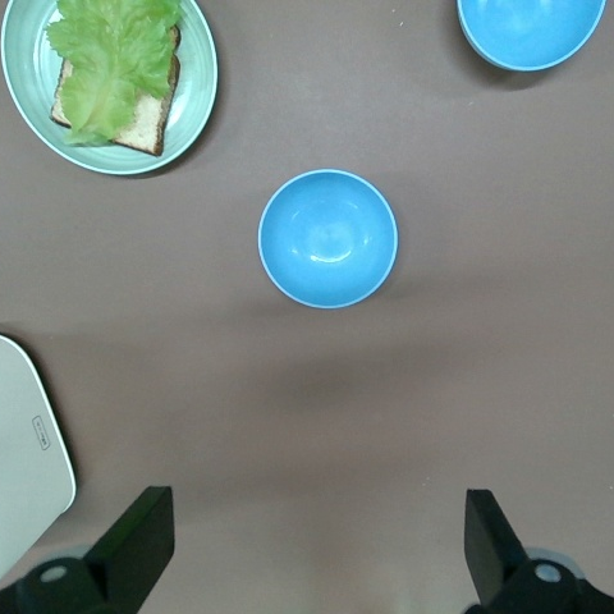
Check whether the blue bowl at 328,229 sits less than 0.9 m away from the jaw tips. Reply YES or NO. YES.
